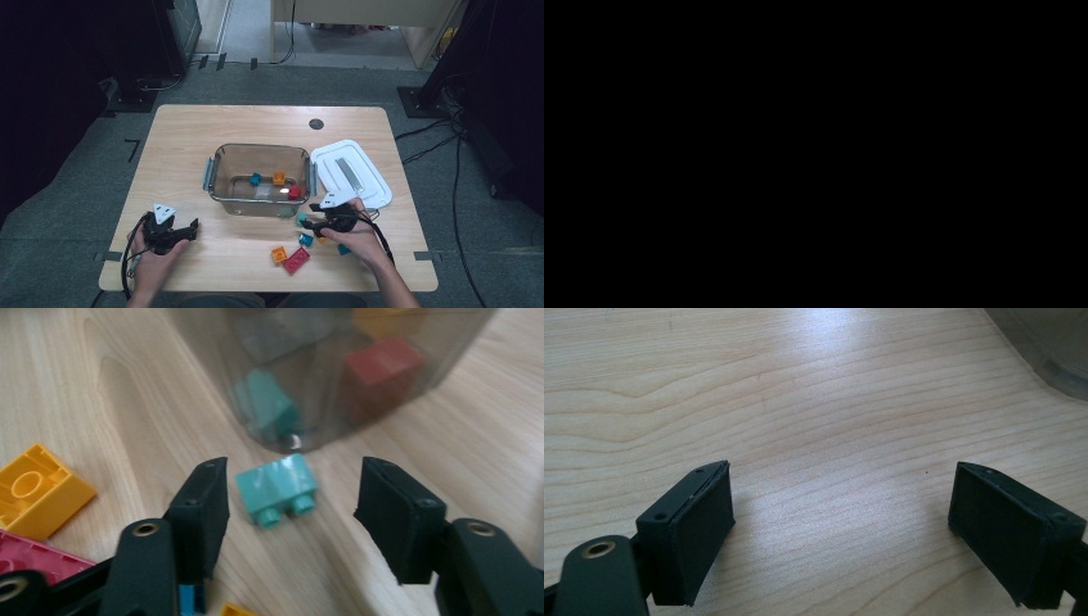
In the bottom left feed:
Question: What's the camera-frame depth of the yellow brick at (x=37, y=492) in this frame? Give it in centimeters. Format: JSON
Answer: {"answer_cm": 12.1}

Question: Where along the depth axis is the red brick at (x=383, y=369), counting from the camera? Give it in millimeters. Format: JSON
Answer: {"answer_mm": 109}

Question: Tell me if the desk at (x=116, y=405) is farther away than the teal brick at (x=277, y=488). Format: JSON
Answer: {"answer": true}

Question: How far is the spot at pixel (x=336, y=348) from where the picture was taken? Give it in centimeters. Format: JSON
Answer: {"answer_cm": 8.6}

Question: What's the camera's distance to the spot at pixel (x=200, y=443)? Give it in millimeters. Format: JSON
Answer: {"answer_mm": 153}

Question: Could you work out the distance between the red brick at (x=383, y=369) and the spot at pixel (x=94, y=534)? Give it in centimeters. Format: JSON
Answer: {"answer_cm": 14.7}

